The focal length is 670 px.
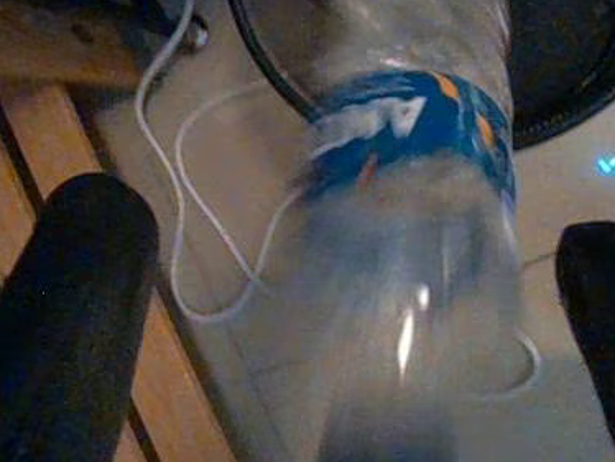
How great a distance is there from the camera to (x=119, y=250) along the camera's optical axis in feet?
0.278

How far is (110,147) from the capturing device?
705mm

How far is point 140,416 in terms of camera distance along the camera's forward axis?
24.59 inches

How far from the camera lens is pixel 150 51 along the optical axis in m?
0.630

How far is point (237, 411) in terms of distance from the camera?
0.724 meters

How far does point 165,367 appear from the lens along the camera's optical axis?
58.9 cm

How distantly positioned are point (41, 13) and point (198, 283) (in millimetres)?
316

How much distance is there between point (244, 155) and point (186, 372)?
212 millimetres

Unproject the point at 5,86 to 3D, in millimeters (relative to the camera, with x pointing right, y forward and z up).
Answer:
(-258, 563, 124)

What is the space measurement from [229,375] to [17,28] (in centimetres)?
40.5

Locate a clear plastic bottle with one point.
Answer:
[408,211]

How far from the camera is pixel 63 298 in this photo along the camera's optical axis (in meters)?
0.072

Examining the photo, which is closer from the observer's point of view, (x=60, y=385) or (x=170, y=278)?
(x=60, y=385)

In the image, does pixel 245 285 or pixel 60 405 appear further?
pixel 245 285

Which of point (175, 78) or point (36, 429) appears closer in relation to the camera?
point (36, 429)

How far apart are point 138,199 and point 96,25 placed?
52.2 centimetres

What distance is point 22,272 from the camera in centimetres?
7.5

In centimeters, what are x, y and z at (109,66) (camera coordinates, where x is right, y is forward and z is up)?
(-17.2, 57.3, 14.3)
